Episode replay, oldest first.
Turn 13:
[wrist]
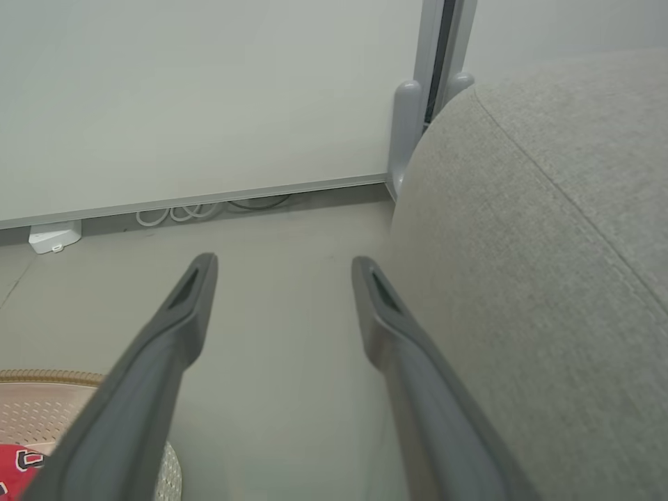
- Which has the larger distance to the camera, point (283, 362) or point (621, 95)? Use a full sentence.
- Of point (283, 362) and point (621, 95), the one sitting further away is point (283, 362).
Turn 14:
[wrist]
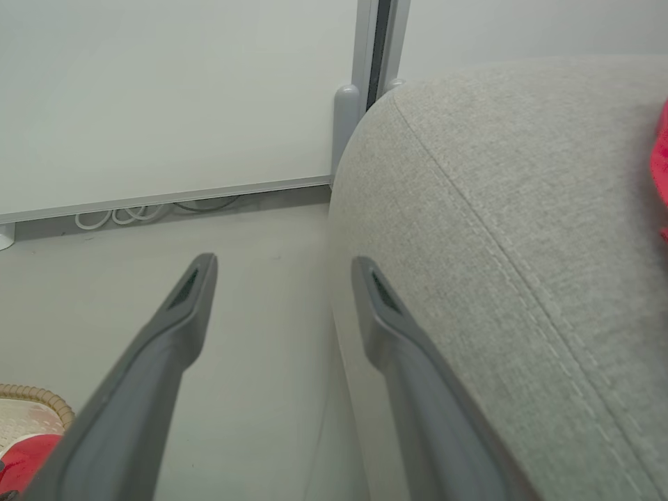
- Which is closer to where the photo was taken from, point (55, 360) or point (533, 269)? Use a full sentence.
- Between point (55, 360) and point (533, 269), the one that comes first in depth is point (533, 269).
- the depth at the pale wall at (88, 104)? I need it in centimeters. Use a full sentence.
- The camera sees the pale wall at (88, 104) at a depth of 43.6 centimetres.
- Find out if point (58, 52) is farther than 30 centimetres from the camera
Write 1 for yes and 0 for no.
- 1
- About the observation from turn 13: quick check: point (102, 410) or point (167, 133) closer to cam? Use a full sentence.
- Comparing point (102, 410) and point (167, 133), the smaller distance from the camera belongs to point (102, 410).
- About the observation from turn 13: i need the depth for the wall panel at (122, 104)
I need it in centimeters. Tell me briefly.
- The wall panel at (122, 104) sits 46.3 centimetres from the camera.
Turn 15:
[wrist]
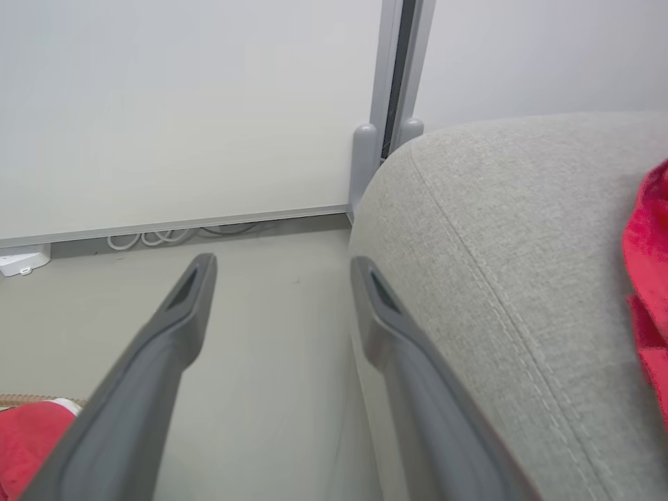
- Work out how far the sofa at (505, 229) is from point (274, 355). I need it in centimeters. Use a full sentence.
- Measured in 3D, the distance from the sofa at (505, 229) to point (274, 355) is 39.9 centimetres.
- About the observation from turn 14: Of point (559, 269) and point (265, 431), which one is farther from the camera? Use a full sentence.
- Of point (265, 431) and point (559, 269), the one sitting further away is point (265, 431).
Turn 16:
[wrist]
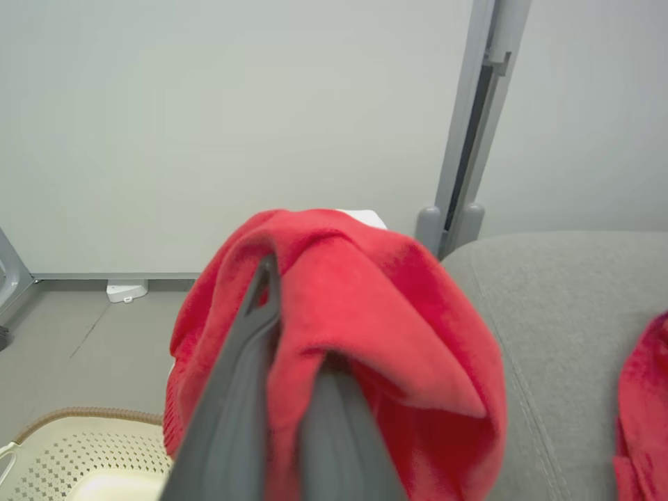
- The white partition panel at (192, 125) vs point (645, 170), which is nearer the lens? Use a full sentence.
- Of the white partition panel at (192, 125) and point (645, 170), the lower depth value goes to the white partition panel at (192, 125).
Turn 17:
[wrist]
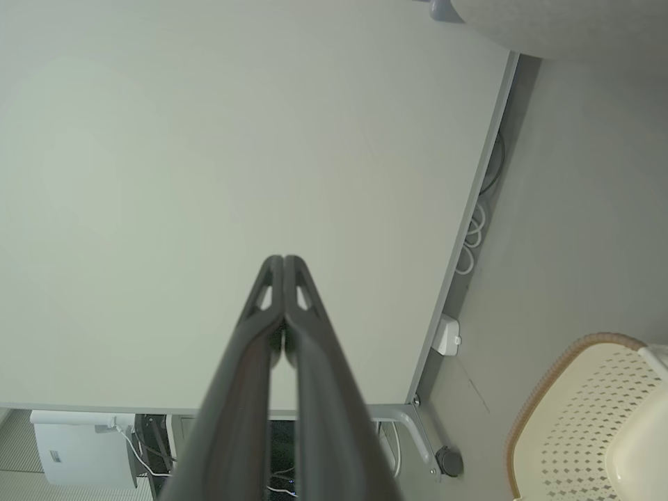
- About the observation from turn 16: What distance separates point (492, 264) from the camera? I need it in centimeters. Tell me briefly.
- The distance from the camera to point (492, 264) is 38.4 centimetres.
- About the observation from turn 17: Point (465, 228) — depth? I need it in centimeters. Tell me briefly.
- From the lens, point (465, 228) is about 76.1 centimetres away.
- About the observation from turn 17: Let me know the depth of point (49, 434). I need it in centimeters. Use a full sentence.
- Relative to the camera, point (49, 434) sits at a depth of 80.3 centimetres.
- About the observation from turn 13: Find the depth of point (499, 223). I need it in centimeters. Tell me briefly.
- Looking through the camera, point (499, 223) is about 20.1 centimetres away.
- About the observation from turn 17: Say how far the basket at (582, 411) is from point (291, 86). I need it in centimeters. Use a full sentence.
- distance from the basket at (582, 411) to point (291, 86) is roughly 63.1 centimetres
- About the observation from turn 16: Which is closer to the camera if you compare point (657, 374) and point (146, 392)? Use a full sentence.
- The nearer to the camera, of point (657, 374) and point (146, 392), is point (657, 374).
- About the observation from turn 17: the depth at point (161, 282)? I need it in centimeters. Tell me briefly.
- Point (161, 282) has a depth from the camera of 68.6 centimetres.
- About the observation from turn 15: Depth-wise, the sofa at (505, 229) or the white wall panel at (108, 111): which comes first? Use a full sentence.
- Depth-wise, of the sofa at (505, 229) and the white wall panel at (108, 111), the nearer is the sofa.
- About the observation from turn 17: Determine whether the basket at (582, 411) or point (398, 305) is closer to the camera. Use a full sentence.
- Of the two, the basket at (582, 411) and point (398, 305), the one nearest the camera is the basket at (582, 411).
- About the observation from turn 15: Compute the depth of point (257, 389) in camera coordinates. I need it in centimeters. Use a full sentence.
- Relative to the camera, point (257, 389) sits at a depth of 47.5 centimetres.
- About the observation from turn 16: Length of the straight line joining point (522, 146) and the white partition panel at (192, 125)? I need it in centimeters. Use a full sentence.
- The Euclidean distance from point (522, 146) to the white partition panel at (192, 125) measures 56.1 centimetres.
